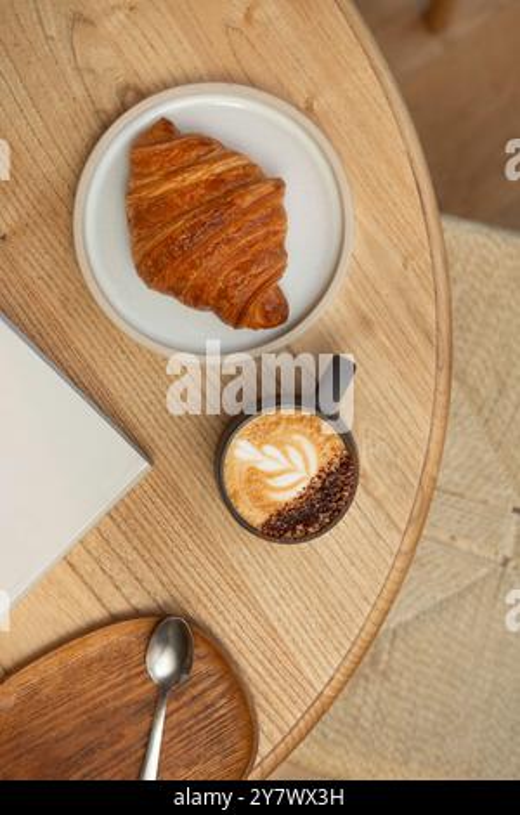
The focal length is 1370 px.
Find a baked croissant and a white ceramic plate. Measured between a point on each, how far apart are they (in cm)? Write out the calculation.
Baked croissant: pixel (207, 226), depth: about 84.5 cm
White ceramic plate: pixel (276, 156), depth: about 87.3 cm
Difference in the image plane: about 6.4 cm
Depth difference = 87.3 - 84.5 = 2.8 cm
Distance = sqrt(difference in the image plane^2 + depth difference^2) = sqrt(6.4^2 + 2.8^2) = 7.0 cm
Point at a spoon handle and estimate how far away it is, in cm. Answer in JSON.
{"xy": [155, 741], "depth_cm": 86.2}
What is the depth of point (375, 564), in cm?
87.7
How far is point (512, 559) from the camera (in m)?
1.05
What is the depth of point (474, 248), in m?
1.05
